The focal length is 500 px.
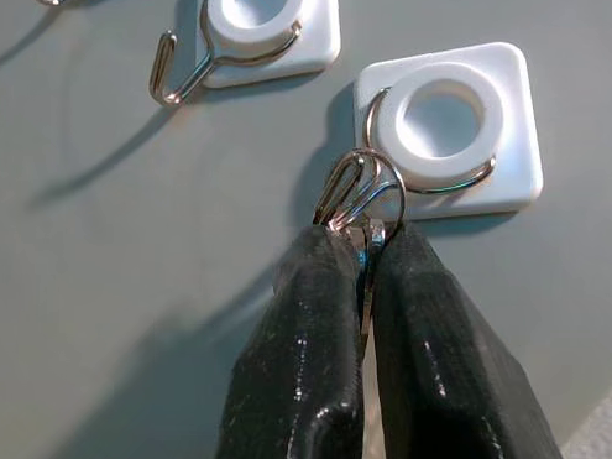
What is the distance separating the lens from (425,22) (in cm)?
12.7

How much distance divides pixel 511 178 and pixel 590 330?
1.42 inches

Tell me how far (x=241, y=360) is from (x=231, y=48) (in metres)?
0.093

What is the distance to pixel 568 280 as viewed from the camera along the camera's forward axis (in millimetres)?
106

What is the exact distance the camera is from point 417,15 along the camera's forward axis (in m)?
0.128

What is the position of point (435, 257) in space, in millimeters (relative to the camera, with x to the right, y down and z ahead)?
(23, 5, 90)

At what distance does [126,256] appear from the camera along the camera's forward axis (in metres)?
0.134

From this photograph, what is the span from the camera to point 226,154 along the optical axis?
0.437ft

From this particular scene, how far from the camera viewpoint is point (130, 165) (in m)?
0.139

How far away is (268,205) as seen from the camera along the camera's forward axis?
127 mm

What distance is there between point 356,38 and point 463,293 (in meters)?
0.083

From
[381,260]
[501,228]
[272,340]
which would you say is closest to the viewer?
[272,340]

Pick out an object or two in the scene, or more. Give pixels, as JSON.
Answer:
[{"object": "metal key ring", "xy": [355, 189]}]

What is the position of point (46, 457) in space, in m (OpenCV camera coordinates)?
(-0.066, 0.058, 0.129)

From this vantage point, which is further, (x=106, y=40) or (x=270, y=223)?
(x=106, y=40)

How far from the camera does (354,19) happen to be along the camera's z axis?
13.2 centimetres

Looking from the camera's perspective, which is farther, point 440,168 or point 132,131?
point 132,131

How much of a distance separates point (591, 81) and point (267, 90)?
8.0 centimetres
